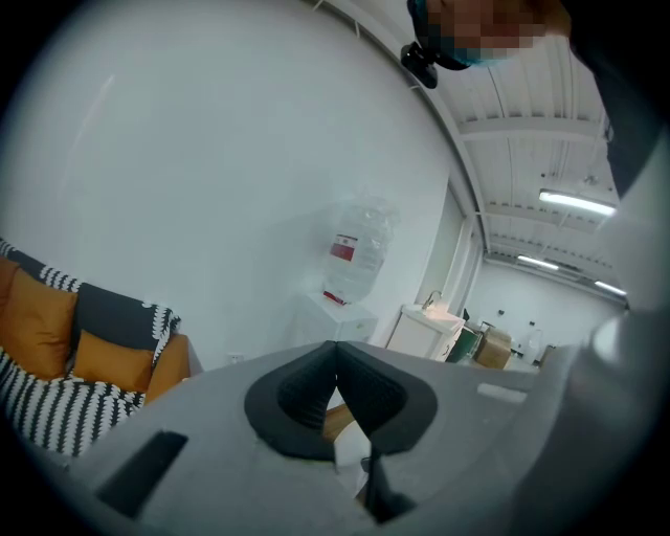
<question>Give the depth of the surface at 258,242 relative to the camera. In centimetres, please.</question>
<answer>63.4</answer>
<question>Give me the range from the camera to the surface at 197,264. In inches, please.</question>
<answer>20.3</answer>
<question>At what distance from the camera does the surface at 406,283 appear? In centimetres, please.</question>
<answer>137.7</answer>
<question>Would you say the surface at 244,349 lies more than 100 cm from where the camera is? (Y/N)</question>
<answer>N</answer>
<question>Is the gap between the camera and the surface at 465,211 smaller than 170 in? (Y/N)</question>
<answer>Y</answer>
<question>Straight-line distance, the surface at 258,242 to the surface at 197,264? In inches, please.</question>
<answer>10.6</answer>
